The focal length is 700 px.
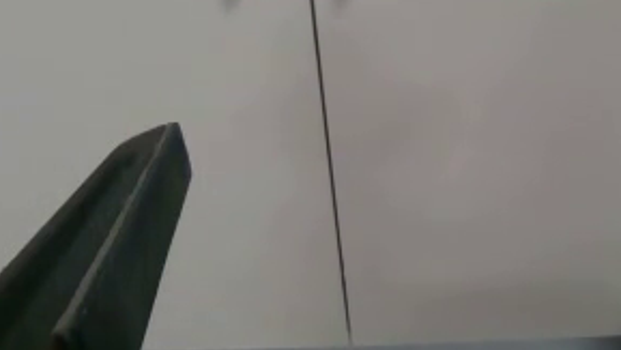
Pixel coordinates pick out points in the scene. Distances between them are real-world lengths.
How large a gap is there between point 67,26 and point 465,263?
40.3cm

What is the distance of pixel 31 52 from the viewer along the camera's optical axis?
1.769 ft

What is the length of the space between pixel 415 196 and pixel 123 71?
0.860ft

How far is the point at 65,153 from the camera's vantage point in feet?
1.957

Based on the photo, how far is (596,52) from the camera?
0.516 meters

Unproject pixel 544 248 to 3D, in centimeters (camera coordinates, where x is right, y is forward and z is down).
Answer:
(22.7, 65.0, 7.0)

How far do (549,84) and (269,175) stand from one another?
9.60 inches

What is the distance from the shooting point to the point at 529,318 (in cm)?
71.7

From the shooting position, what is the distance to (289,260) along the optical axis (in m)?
0.668

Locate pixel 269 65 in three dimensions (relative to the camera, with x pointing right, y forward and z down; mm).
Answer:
(-29, 535, -83)

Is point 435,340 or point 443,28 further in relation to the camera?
point 435,340

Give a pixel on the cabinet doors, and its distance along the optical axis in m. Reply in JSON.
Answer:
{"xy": [572, 59], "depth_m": 0.521}

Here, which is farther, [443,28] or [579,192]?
[579,192]

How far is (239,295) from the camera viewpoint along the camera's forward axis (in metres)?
0.700

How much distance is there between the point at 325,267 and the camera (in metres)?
0.674

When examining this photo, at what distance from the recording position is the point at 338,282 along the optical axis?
2.253 ft

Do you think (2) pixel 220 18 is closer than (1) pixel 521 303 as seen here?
Yes

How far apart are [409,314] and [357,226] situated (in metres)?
0.138
